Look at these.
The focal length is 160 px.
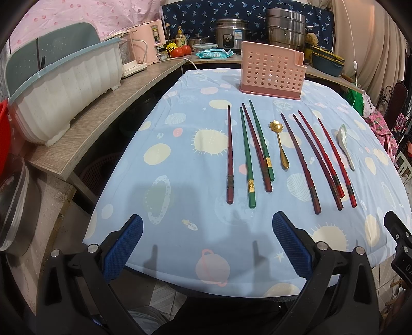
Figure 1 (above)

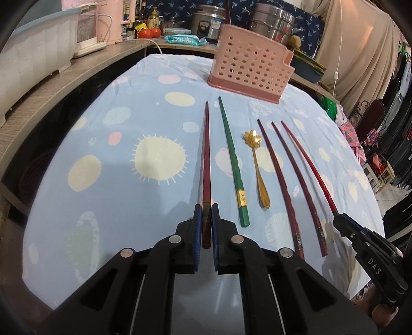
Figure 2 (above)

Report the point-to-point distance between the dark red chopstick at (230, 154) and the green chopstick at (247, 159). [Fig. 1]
They're about 28 mm apart.
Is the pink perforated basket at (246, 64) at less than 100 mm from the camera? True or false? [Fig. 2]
False.
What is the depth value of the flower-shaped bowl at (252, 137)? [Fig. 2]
About 214 mm.
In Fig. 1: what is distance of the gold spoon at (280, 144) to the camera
Close to 254 mm.
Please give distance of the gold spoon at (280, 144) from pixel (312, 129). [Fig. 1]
Close to 105 mm.
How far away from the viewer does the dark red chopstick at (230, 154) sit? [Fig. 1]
It's about 243 mm away.
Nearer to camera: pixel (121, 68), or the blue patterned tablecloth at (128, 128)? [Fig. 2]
The blue patterned tablecloth at (128, 128) sits closer.
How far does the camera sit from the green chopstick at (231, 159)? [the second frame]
194 mm, roughly.
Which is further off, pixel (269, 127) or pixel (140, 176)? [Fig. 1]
Farther: pixel (269, 127)
